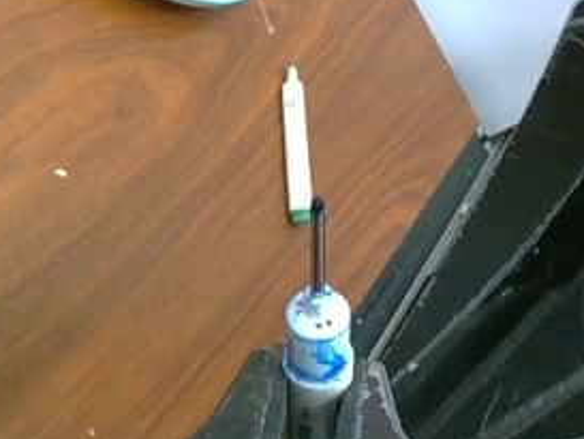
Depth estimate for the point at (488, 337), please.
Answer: It's about 0.179 metres away.
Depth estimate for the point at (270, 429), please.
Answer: It's about 0.104 metres away.
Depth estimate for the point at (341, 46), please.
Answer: It's about 0.598 metres away.
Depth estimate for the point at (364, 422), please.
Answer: It's about 0.105 metres away.
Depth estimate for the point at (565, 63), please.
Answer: It's about 0.165 metres away.
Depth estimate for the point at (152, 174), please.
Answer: It's about 0.413 metres away.
